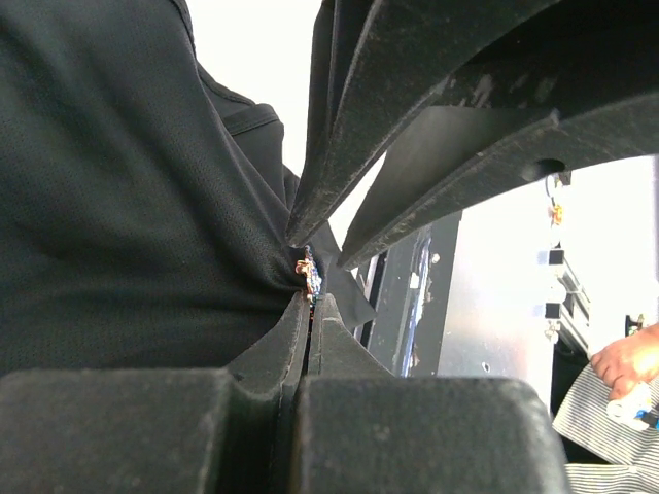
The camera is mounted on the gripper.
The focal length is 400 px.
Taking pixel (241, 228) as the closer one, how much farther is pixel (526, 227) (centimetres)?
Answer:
~52.1 centimeters
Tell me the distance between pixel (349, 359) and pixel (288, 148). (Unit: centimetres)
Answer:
~22.2 centimeters
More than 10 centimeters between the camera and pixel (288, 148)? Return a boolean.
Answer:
true
